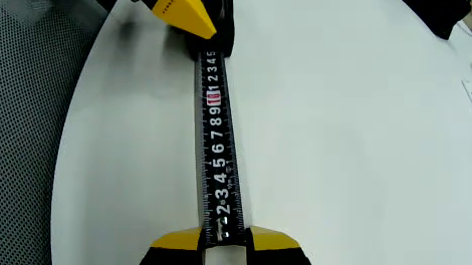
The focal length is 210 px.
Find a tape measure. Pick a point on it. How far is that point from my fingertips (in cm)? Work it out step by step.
Where the fingertips would meet: at (225, 225), depth ≈ 12.5 cm
Tape measure: at (223, 217), depth ≈ 11.5 cm
Forward = object depth − fingertip depth = 11.5 − 12.5 = -1.0 cm
Right of the fingertips ≈ -0.2 cm
Down from the fingertips ≈ -1.1 cm
Total distance = √(forward² + right² + down²) = √((-1.0)² + (-0.2)² + (-1.1)²) = 1.5 cm
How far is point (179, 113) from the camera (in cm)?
16.6
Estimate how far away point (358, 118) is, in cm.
15.7
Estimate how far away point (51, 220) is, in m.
0.13
